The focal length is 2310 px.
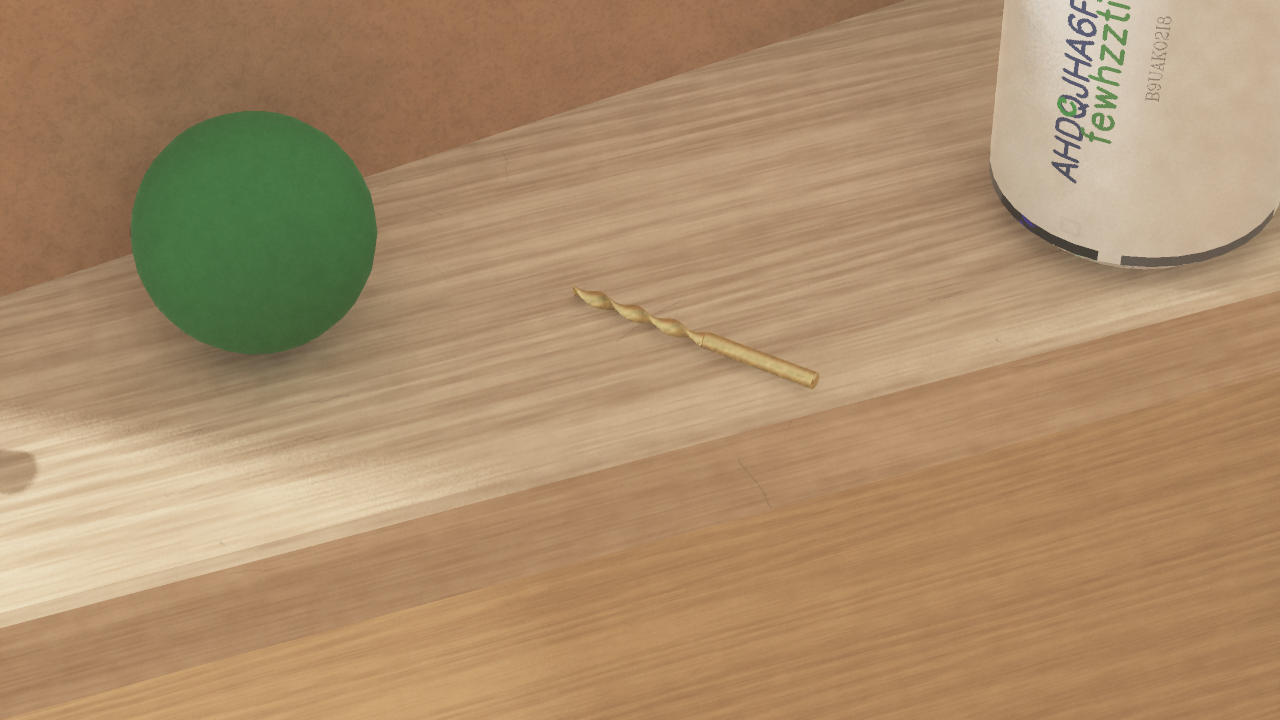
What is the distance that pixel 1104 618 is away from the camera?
5.190 ft

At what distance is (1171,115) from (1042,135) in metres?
0.030

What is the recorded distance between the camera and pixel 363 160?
53.0 centimetres

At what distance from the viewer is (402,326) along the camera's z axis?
49.7 centimetres

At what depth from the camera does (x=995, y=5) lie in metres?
0.575

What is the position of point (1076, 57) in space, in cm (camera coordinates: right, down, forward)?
(8.8, -6.1, 46.6)

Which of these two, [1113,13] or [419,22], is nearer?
[1113,13]

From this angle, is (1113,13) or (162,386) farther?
(162,386)

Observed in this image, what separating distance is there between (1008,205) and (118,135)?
194 mm

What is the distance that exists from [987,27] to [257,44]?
0.183 meters

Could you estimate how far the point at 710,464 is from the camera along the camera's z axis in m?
0.477

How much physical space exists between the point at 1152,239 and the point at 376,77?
174 millimetres

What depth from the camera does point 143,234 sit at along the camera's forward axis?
0.466m

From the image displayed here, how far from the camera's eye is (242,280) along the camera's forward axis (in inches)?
18.06

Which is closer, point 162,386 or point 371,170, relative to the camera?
point 162,386

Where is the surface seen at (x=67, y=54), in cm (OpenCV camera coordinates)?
(-11.8, -6.3, 47.7)

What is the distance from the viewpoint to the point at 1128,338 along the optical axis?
49.4cm

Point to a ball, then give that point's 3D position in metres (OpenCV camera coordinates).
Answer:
[253, 232], at (-0.076, -0.025, 0.457)
